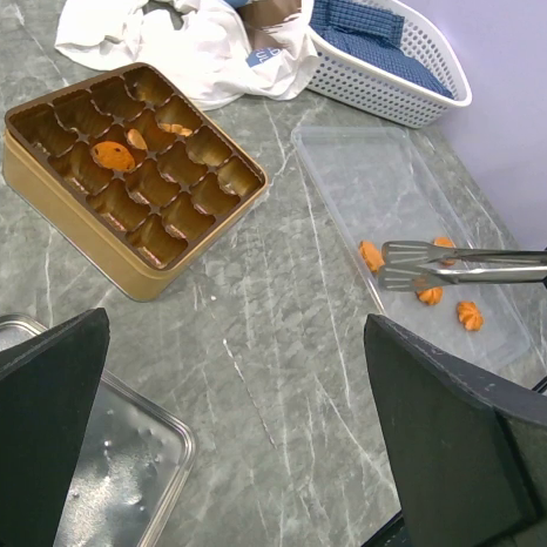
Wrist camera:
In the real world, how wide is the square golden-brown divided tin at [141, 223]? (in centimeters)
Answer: 18.4 cm
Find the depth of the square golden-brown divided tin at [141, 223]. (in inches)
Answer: 15.3 in
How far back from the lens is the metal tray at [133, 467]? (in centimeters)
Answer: 34.3 cm
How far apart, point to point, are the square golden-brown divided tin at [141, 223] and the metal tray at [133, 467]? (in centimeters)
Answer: 19.3 cm
